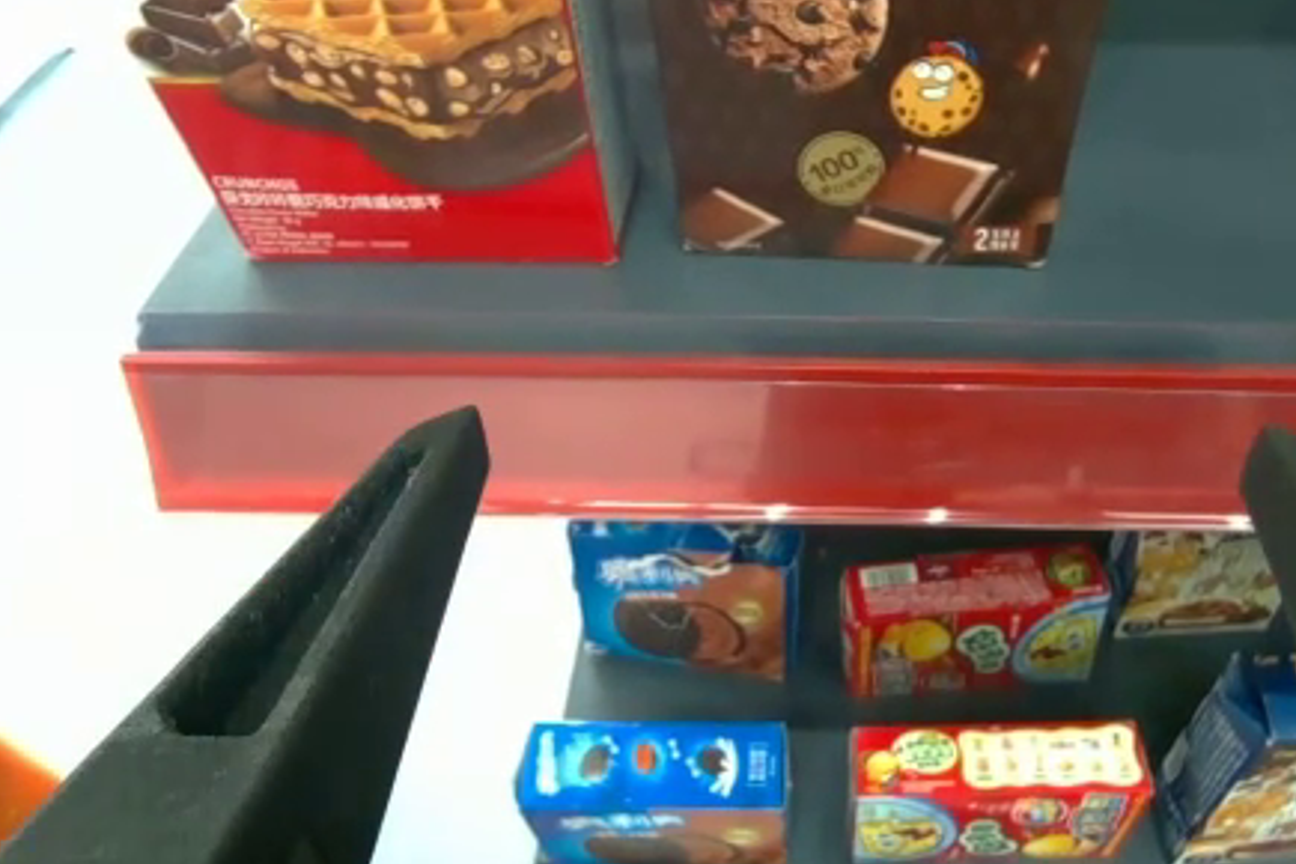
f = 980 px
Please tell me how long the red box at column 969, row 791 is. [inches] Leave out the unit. 5.6
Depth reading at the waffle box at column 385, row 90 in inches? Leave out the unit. 8.1
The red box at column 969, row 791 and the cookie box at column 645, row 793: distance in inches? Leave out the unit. 6.2
